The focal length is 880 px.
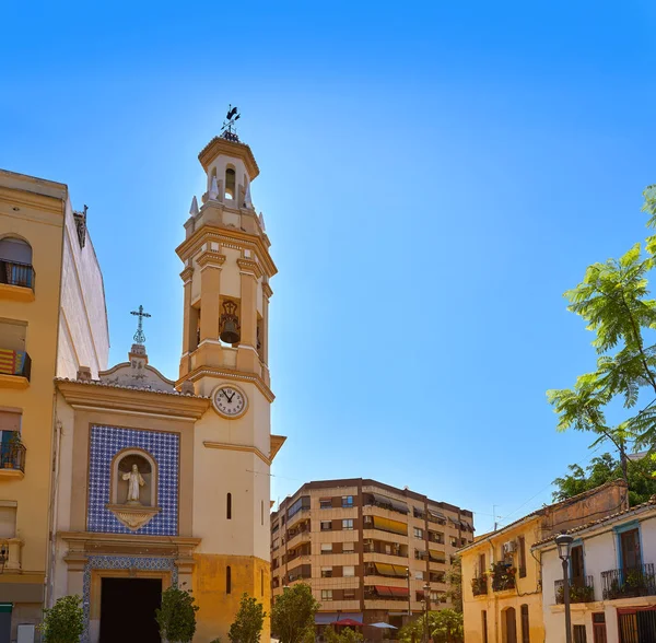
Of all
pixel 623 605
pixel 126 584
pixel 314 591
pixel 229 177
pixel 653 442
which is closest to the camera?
pixel 653 442

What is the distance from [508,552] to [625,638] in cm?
991

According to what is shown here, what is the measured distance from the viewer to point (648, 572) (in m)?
20.9

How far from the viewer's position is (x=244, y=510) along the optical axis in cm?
2809

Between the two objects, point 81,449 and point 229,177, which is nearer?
point 81,449

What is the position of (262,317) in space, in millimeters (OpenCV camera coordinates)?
(-2374, -140, 32125)

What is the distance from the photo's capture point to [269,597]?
96.9ft

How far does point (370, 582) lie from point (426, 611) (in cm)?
2556

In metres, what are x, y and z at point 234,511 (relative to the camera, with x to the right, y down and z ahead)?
(-2.97, 6.02, 27.95)

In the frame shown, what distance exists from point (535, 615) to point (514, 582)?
200 centimetres

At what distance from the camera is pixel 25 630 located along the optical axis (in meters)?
22.1

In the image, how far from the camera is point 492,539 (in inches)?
1321

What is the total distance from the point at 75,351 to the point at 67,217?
5.10 m

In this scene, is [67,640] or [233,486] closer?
[67,640]

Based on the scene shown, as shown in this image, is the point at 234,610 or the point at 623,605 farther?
the point at 234,610

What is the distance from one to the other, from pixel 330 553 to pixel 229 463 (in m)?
42.5

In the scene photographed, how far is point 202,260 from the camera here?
101 feet

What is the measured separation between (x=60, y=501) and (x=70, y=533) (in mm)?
964

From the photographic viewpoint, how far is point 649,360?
15430 mm

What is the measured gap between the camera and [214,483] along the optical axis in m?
28.0

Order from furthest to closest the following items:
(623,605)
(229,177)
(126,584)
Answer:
1. (229,177)
2. (126,584)
3. (623,605)

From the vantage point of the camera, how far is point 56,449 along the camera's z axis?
25.2 m

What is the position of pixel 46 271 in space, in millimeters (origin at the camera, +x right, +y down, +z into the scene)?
(-8301, -1467, 25953)
